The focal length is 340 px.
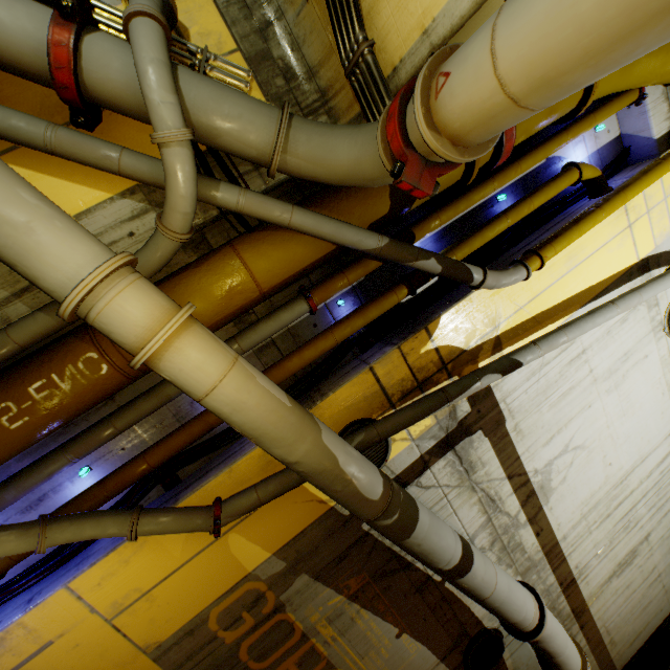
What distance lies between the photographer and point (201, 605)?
158 inches

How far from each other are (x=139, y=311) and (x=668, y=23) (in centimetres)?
286

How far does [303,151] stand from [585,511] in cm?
760

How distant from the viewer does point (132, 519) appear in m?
3.27

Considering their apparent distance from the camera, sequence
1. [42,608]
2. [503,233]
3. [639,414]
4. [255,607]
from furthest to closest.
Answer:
[639,414]
[503,233]
[255,607]
[42,608]

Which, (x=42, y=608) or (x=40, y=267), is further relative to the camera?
(x=42, y=608)

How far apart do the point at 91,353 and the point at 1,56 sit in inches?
88.4

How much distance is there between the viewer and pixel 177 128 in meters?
2.52

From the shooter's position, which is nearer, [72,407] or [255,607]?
[72,407]

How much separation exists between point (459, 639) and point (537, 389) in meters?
4.32

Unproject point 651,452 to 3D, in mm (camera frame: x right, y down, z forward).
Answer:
(6204, 2307, 6562)

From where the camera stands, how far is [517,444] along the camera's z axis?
17.6 feet

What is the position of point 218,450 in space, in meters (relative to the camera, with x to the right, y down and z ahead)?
(-1.49, 1.48, 4.28)

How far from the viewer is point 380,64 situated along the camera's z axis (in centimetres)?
286

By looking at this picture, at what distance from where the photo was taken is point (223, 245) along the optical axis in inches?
138

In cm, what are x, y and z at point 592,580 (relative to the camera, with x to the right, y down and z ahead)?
(500, 477, 651)

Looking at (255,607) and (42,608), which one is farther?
(255,607)

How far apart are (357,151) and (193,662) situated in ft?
19.6

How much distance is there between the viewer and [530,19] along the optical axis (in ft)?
4.40

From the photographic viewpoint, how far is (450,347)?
4.67 meters

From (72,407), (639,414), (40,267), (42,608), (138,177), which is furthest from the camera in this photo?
(639,414)

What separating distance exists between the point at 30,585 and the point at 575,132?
9.09 meters

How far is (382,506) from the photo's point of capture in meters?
3.18
